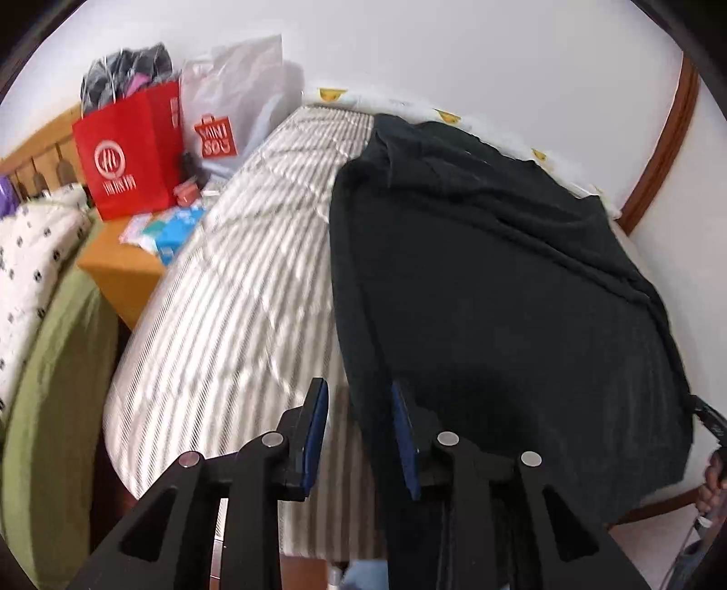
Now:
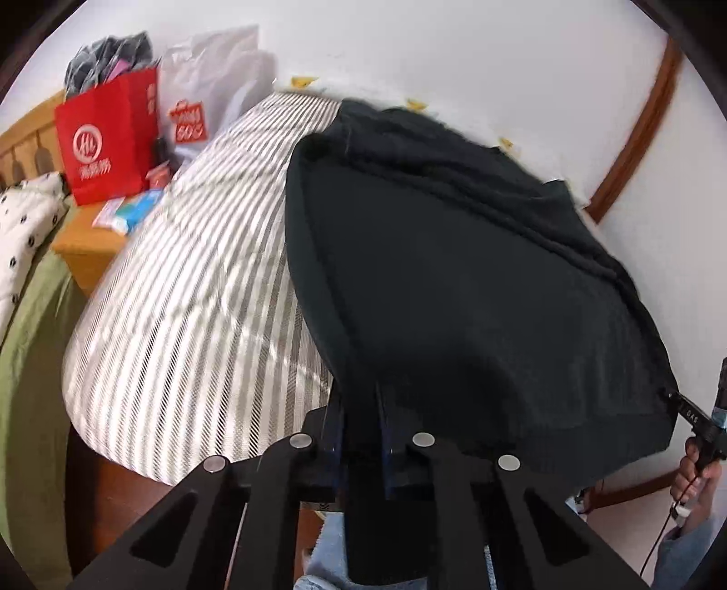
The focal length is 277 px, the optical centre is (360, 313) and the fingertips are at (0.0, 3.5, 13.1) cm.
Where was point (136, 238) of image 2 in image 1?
[171, 282]
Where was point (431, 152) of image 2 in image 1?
[473, 179]
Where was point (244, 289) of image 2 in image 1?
[295, 349]
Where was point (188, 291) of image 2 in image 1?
[234, 349]
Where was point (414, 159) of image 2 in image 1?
[456, 189]
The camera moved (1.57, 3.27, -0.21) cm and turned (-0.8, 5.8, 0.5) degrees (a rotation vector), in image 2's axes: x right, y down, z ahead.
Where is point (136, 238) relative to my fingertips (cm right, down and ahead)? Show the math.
In image 1: (171, 282)
Lens distortion: too large to triangulate
Depth by eye ≈ 14.9 cm
Right of the camera ≈ -16.5 cm
Down from the camera ≈ -5.5 cm
Offset = (right, down, depth) - fingertips = (-16.5, -5.5, 14.9) - (0.0, 3.5, 13.1) = (-16.5, -9.0, 1.8) cm
Between the fingers? no
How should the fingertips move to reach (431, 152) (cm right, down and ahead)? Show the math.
In image 1: (473, 179)
Lens distortion: too large to triangulate
Depth by eye ≈ 26.8 cm
Right of the camera ≈ 8.1 cm
Down from the camera ≈ -18.2 cm
Offset = (right, down, depth) - fingertips = (8.1, -18.2, 26.8) - (0.0, 3.5, 13.1) = (8.1, -21.7, 13.7) cm
Between the fingers? no
